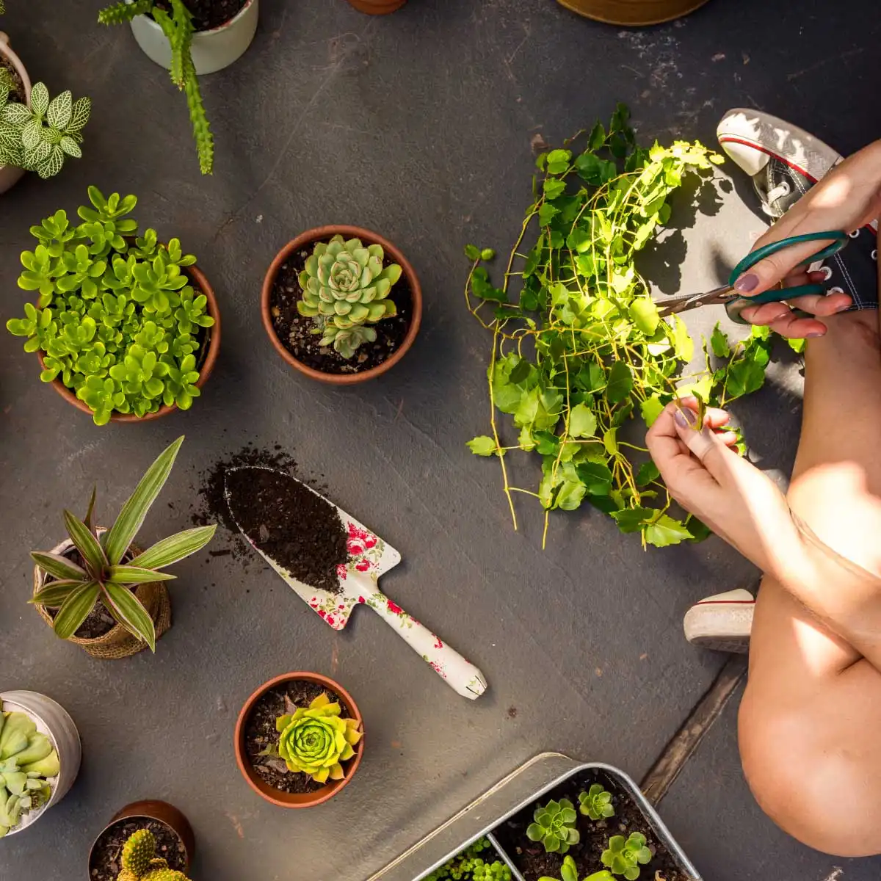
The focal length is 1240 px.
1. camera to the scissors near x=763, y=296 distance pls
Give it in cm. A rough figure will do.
96 cm
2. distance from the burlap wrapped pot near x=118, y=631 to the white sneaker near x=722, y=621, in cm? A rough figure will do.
51 cm
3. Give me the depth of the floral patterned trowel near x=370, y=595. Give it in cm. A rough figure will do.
108 cm
